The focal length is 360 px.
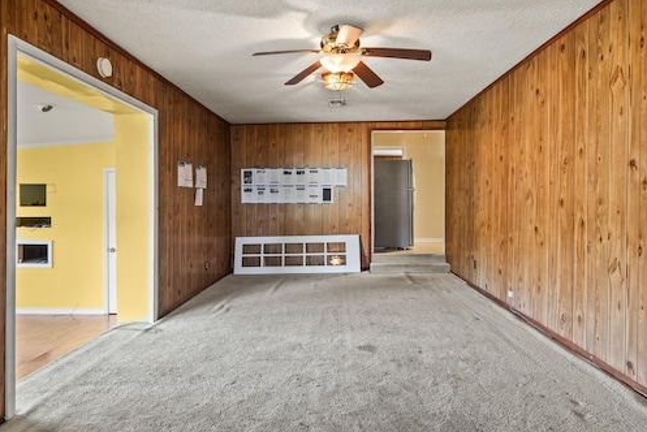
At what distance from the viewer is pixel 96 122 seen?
4282mm

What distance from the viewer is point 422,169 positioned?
742 centimetres

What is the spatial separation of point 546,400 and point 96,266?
206 inches

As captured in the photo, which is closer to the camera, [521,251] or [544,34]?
[544,34]

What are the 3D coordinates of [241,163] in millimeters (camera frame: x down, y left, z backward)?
(-852, 1325, -5642)

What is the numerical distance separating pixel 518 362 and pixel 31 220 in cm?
608

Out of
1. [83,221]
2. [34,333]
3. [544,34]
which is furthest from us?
[83,221]

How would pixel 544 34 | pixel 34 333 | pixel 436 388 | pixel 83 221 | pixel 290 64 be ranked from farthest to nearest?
1. pixel 83 221
2. pixel 34 333
3. pixel 290 64
4. pixel 544 34
5. pixel 436 388

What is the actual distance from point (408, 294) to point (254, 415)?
103 inches

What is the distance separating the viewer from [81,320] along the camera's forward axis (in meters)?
4.62

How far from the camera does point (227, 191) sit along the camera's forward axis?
18.0 feet

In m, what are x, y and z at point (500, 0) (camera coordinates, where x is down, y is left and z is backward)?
(-1.27, -1.04, -2.06)

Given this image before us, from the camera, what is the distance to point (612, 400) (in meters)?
1.99

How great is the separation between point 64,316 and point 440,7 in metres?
5.65

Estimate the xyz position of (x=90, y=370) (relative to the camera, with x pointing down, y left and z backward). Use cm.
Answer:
(102, 154, -236)

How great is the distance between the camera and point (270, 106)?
4498 millimetres

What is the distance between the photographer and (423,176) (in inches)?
293

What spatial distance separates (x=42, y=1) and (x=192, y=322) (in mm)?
2598

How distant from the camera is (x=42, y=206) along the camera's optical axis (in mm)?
4938

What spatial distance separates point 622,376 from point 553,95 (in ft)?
6.41

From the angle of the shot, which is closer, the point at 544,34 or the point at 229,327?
the point at 544,34

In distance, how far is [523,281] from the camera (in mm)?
3267

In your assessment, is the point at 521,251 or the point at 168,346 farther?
the point at 521,251
